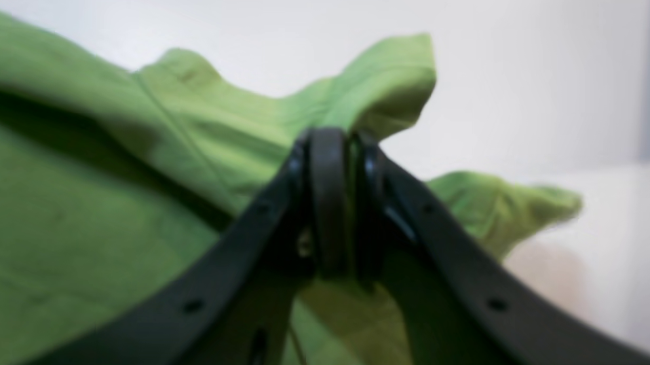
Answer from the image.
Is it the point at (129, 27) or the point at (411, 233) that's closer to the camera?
point at (411, 233)
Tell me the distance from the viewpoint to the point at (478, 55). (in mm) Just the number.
203
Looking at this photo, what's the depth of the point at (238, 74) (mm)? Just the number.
185
